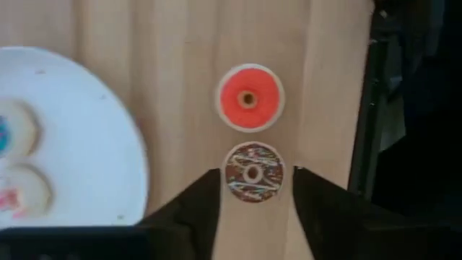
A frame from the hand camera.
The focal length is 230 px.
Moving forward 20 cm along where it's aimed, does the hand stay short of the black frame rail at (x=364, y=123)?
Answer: no
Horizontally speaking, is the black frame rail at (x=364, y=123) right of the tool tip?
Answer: yes
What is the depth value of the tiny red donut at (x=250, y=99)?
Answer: 16.9 cm
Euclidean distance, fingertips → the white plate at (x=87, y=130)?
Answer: 14.7 cm
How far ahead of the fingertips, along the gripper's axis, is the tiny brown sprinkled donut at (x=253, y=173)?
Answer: 6.5 cm
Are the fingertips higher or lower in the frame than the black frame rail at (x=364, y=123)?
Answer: lower
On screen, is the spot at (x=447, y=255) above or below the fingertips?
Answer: below
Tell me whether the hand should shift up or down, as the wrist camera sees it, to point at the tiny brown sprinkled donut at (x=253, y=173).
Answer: down
